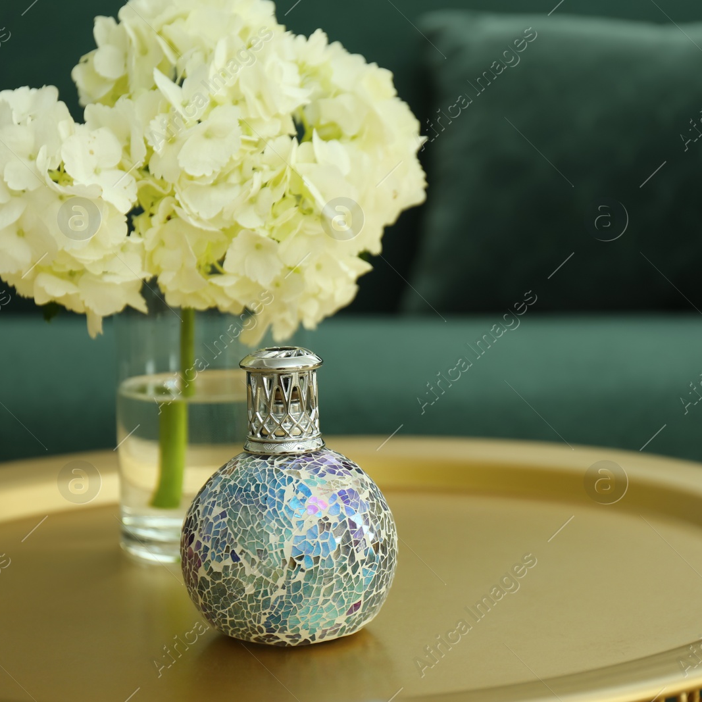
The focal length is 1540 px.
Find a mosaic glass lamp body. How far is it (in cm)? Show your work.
Position in the image: (287, 521)
Endpoints: (281, 349), (293, 645)
Apparent span = √((293 − 281)² + (645 − 349)²) = 296 px
True span ≈ 13.7 cm
Distance from the camera = focal length × true span / apparent span = 1540 × 13.7 / 296 = 71.3 cm
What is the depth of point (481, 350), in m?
1.44
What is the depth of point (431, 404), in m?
1.34
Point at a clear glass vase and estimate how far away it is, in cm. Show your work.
Position in the image: (174, 417)
Endpoints: (149, 560), (191, 310)
Apparent span = √((191 − 149)² + (560 − 310)²) = 254 px
True span ≈ 14.2 cm
Distance from the camera = focal length × true span / apparent span = 1540 × 14.2 / 254 = 86.1 cm
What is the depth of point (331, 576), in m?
0.71
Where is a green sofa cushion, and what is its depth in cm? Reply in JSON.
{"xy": [699, 150], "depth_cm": 164.7}
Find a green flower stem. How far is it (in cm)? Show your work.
Position in the image: (177, 421)
Endpoints: (166, 507), (189, 307)
Apparent span = √((189 − 166)² + (507 − 307)²) = 201 px
True span ≈ 11.3 cm
Distance from the camera = focal length × true span / apparent span = 1540 × 11.3 / 201 = 86.6 cm
